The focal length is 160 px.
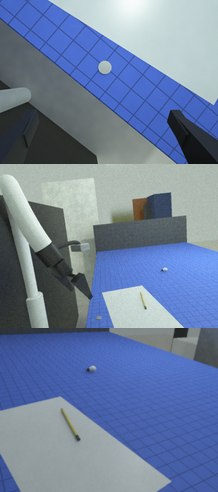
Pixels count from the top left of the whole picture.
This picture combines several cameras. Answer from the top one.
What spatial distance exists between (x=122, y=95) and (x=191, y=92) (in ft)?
0.362

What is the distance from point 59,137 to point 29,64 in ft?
1.441

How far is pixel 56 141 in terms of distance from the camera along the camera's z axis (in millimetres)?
726

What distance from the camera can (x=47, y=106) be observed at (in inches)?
35.62

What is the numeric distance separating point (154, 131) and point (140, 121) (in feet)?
0.091

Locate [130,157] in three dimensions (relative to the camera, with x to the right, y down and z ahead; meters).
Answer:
(0.125, 0.455, 0.989)

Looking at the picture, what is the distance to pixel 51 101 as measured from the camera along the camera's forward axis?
90.8 cm

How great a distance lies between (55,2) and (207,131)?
0.308m

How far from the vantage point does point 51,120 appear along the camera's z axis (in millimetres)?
897

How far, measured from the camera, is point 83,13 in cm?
23.9

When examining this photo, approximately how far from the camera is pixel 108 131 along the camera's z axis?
96.5 centimetres

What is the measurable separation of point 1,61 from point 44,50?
2.657 feet

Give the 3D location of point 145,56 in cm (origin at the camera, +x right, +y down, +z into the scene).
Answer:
(5.6, -3.9, 25.5)

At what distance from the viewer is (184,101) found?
267mm

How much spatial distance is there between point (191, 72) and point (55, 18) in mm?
225

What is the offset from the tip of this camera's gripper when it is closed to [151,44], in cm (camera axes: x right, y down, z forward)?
(6.9, -8.6, 12.0)

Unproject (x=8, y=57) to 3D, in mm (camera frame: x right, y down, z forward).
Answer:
(-568, -137, 865)

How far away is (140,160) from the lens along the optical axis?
3.278ft

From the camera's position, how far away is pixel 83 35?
23.9cm
